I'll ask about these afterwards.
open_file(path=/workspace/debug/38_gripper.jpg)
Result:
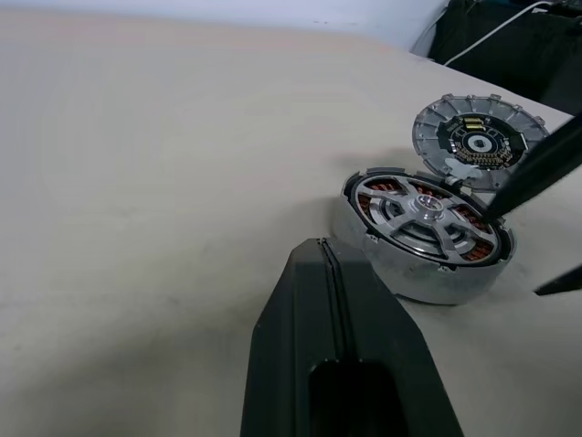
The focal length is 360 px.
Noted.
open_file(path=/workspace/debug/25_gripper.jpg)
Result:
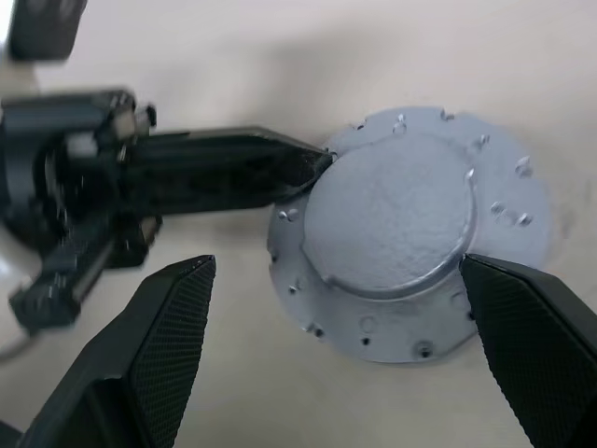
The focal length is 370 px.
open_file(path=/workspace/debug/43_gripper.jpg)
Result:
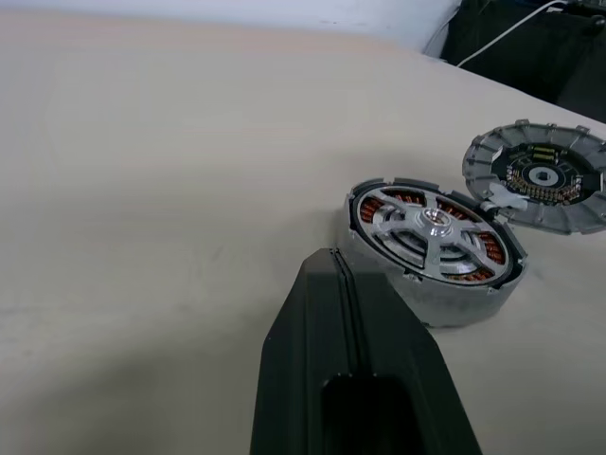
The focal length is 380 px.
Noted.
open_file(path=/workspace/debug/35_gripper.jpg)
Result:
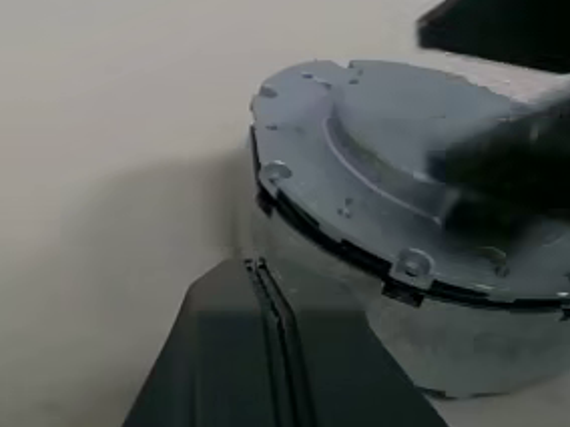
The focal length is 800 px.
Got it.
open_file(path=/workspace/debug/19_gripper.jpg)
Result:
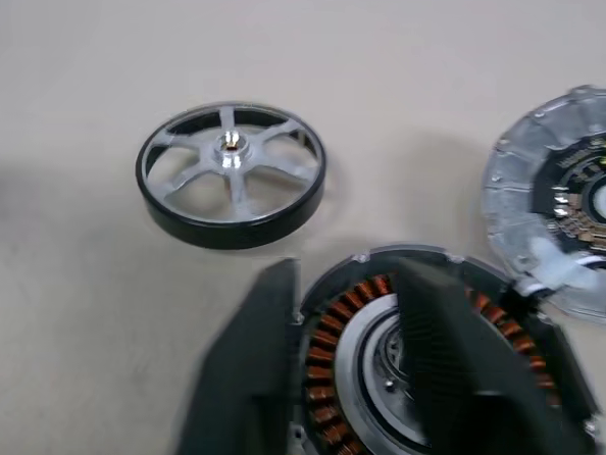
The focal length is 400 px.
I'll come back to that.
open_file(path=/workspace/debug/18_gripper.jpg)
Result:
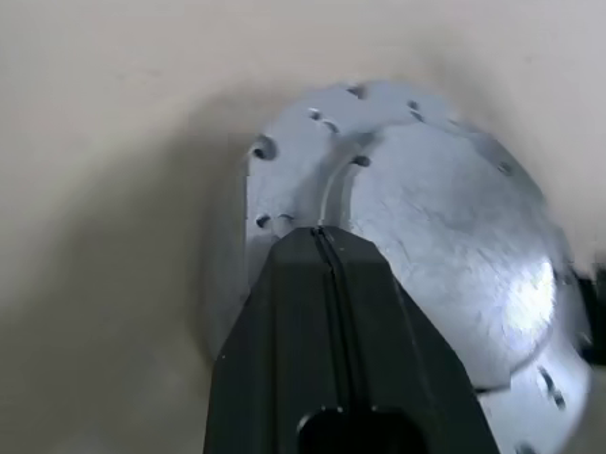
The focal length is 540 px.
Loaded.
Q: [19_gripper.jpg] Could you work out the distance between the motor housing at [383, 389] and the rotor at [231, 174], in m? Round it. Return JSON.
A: {"estimate_m": 0.10}
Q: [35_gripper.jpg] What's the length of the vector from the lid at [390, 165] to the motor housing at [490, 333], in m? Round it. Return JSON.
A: {"estimate_m": 0.04}
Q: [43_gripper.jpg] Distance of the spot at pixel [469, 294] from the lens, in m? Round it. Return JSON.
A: {"estimate_m": 0.16}
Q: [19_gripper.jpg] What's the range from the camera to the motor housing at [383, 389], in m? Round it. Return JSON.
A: {"estimate_m": 0.12}
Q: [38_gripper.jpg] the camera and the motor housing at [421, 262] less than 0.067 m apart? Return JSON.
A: {"estimate": false}
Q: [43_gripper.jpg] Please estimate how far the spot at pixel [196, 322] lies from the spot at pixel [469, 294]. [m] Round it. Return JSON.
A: {"estimate_m": 0.11}
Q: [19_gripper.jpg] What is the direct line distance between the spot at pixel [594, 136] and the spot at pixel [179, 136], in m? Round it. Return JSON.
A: {"estimate_m": 0.17}
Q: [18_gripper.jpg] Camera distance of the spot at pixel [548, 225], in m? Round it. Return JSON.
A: {"estimate_m": 0.13}
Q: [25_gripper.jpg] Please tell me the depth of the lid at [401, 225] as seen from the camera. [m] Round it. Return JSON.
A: {"estimate_m": 0.12}
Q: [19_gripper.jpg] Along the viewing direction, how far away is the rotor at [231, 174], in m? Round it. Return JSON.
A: {"estimate_m": 0.17}
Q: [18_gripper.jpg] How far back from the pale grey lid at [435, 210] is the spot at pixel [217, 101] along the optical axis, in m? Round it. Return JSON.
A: {"estimate_m": 0.03}
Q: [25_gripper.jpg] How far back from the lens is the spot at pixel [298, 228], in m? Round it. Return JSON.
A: {"estimate_m": 0.14}
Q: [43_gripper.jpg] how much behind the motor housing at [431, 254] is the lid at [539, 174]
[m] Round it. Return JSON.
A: {"estimate_m": 0.03}
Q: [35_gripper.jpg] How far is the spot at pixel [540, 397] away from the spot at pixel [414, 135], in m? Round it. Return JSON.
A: {"estimate_m": 0.06}
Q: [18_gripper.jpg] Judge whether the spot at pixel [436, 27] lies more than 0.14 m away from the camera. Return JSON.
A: {"estimate": true}
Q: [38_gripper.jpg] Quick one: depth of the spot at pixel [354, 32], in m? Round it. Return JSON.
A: {"estimate_m": 0.85}
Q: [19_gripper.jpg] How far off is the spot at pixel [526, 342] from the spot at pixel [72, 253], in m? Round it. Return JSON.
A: {"estimate_m": 0.17}
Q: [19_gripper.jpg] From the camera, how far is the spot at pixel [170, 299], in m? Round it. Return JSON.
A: {"estimate_m": 0.16}
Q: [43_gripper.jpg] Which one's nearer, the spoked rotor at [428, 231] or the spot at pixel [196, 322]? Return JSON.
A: {"estimate": "spot at pixel [196, 322]"}
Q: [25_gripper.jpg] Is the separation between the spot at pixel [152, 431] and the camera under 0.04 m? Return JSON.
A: {"estimate": false}
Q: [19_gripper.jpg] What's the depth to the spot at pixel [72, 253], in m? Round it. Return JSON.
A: {"estimate_m": 0.17}
